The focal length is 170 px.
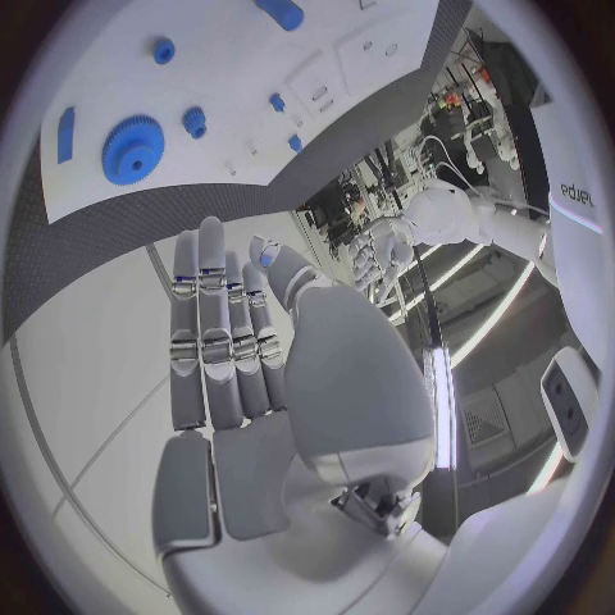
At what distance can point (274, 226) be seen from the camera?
1296 mm

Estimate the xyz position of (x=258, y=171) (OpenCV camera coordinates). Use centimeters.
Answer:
(-8.7, -21.6, 29.6)

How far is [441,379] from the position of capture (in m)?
0.502

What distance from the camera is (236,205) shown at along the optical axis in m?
0.373

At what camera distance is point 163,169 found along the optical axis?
0.140 metres

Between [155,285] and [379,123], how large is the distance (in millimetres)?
1183

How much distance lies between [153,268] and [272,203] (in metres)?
0.818

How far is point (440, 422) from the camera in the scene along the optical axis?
0.439 metres

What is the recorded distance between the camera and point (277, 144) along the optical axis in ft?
0.817

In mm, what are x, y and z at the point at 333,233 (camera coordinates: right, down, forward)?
(385, -717, 2010)

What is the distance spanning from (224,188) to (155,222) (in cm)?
13.5

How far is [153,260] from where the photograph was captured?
0.764 m

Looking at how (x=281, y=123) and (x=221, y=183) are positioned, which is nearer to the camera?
(x=281, y=123)

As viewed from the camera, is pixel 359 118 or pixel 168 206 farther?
pixel 359 118

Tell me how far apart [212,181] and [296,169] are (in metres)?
0.241

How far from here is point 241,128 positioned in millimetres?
171

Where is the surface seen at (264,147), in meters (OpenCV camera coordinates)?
(-0.063, -0.214, 0.239)

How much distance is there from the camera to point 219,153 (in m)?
0.187

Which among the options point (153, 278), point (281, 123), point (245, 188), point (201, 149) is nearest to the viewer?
point (201, 149)

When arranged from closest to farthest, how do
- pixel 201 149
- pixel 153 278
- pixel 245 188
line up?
pixel 201 149, pixel 245 188, pixel 153 278

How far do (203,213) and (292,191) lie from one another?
1.061 feet

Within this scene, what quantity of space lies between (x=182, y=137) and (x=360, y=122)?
0.385m
